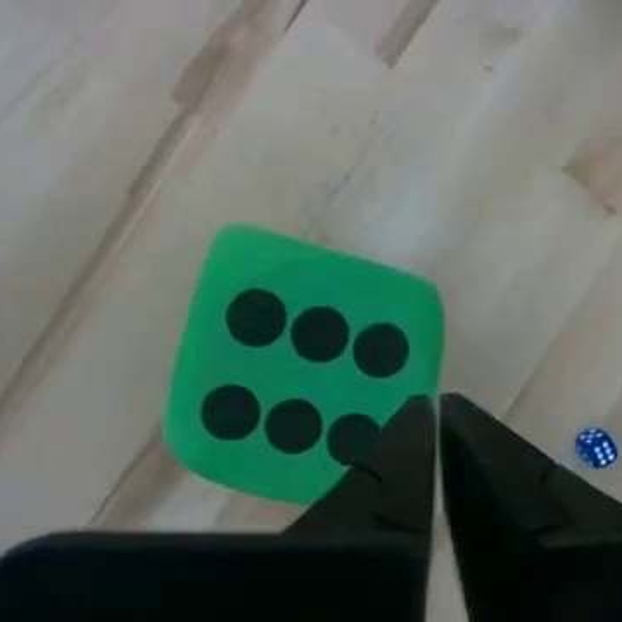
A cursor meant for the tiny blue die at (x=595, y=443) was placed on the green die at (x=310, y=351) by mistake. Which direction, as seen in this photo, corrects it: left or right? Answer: right
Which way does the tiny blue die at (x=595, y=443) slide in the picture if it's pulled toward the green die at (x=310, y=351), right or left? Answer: left
